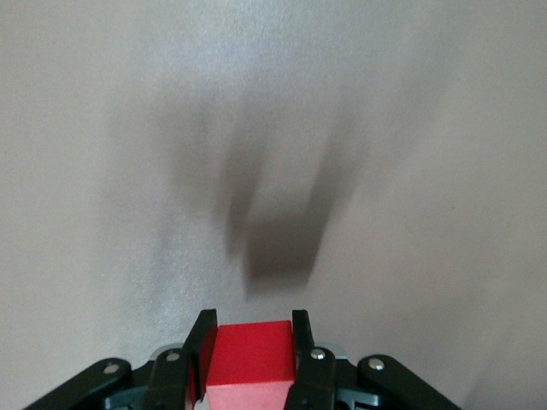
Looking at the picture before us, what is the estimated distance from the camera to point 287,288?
0.651 feet

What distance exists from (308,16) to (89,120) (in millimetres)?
116

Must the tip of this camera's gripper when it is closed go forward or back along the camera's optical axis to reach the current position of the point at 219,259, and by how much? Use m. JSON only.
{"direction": "forward", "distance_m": 0.025}

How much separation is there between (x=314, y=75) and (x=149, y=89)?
80 mm

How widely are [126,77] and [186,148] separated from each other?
0.139 feet

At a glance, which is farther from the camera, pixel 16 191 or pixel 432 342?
pixel 432 342

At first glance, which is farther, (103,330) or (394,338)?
(394,338)

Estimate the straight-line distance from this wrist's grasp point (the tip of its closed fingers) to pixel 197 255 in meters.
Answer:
0.051

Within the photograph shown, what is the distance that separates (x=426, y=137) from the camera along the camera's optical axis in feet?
0.580

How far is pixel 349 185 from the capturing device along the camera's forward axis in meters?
0.182

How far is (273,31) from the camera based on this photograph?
0.507 ft

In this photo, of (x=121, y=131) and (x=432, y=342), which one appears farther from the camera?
(x=432, y=342)

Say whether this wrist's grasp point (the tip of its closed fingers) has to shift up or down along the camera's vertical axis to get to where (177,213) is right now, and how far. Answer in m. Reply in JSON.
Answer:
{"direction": "up", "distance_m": 0.056}

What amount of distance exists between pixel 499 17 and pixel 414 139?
6.9 cm

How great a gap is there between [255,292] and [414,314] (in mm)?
104

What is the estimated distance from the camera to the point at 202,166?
17.1 cm

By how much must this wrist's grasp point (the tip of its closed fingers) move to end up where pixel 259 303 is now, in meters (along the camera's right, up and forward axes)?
(0.001, 0.001, 0.036)

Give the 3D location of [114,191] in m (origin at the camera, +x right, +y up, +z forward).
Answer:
(-0.084, 0.008, 0.171)

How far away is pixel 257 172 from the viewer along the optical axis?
0.175 meters

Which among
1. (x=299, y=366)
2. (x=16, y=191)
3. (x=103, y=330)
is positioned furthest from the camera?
(x=103, y=330)

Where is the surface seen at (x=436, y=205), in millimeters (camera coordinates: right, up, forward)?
(93, 1, 190)

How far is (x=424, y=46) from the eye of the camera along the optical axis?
0.163 m

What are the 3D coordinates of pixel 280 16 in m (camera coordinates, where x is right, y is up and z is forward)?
(0.002, 0.089, 0.153)

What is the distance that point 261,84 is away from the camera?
6.36 inches

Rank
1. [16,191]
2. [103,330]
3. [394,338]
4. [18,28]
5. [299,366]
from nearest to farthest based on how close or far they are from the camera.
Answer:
[299,366], [18,28], [16,191], [103,330], [394,338]

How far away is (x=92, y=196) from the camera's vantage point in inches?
6.73

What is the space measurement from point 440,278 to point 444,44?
0.135m
